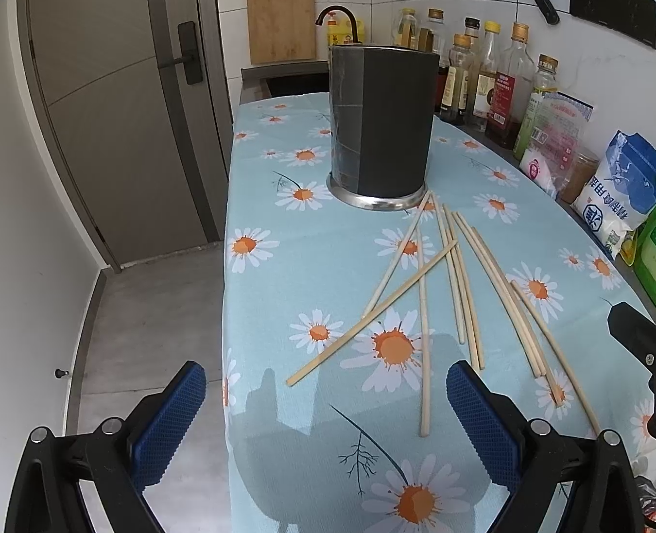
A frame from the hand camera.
Roughly how far is the tall dark utensil holder at column 382, row 124 from the grey door at column 107, row 110 in the actual scene in metres?
=> 1.307 metres
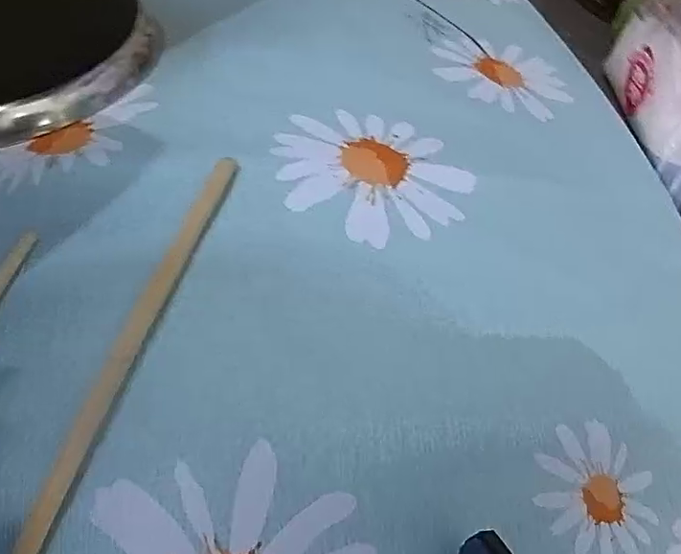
Roughly how far is the spot at column 303, row 275 from the spot at column 256, row 378 in the actual scene in metres?
=> 0.032 metres
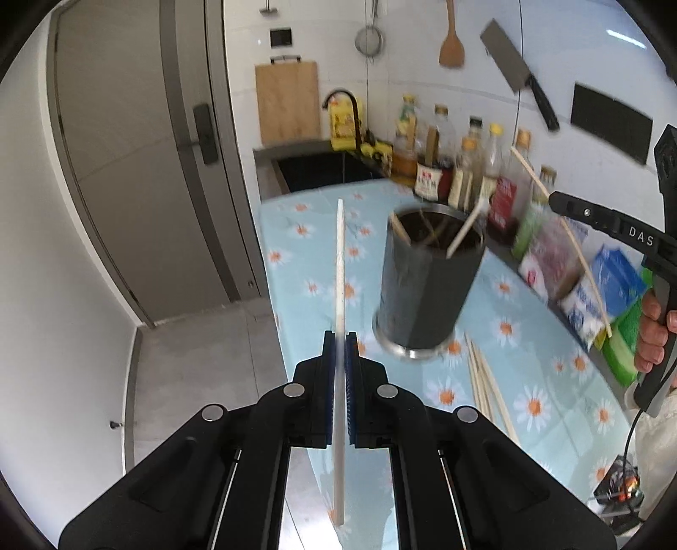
Roughly how far is the spot at column 457, row 248 from the cutting board at column 288, row 102 in the actual scene in metres?
=> 0.978 metres
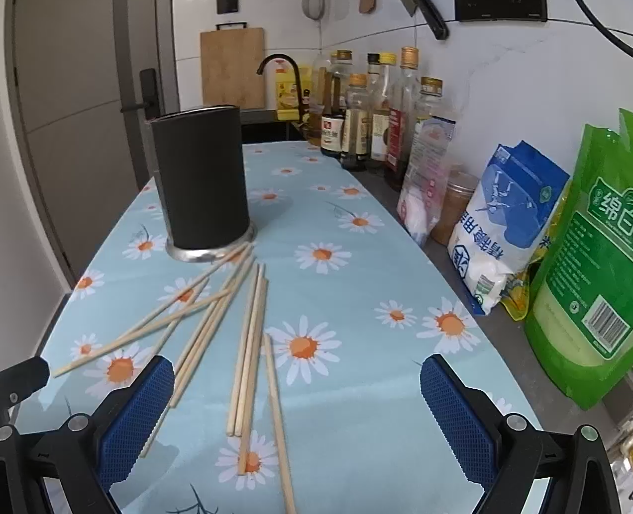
Roughly how far is the white-blue bag at column 508, row 225 from the light blue daisy-print tablecloth at column 369, row 414 in the actual scene in metres?
=> 0.212 metres
